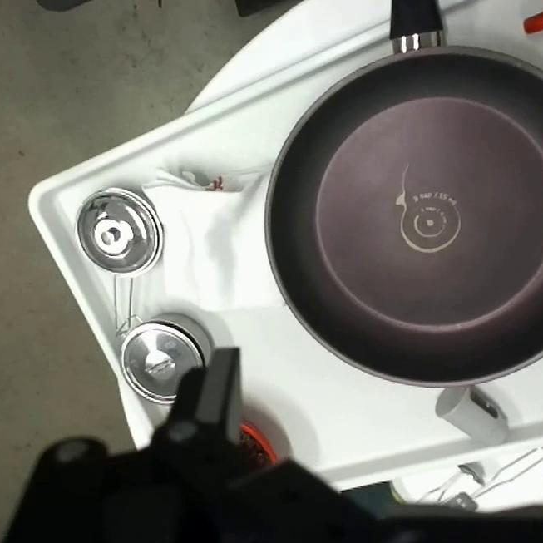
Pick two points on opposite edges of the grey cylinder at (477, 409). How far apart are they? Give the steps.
Actual size ≈ 4.7 cm
Endpoints: (463, 432), (487, 395)
Size in the image = √((487 - 463)² + (432 - 395)²) = 44 px
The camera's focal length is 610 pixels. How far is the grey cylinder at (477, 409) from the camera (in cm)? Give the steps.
Distance from the camera = focal length · actual size / size in the image = 610 · 4.7 / 44 = 65.2 cm
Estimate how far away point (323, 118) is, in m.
0.556
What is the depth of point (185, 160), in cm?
64.1
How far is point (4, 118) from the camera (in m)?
1.521
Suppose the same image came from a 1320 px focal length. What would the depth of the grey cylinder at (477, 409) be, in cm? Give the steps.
Distance from the camera = focal length · actual size / size in the image = 1320 · 4.7 / 44 = 141.0 cm
